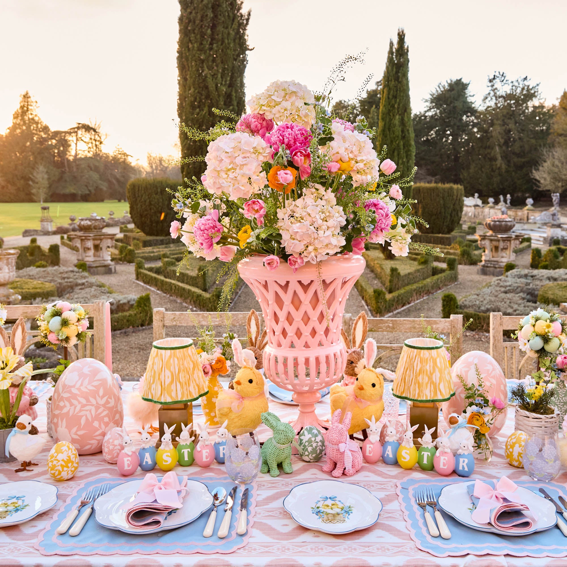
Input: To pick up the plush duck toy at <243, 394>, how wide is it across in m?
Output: 0.11 m
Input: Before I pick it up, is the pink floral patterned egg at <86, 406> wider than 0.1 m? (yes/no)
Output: yes
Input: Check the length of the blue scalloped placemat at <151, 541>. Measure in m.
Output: 0.44 m
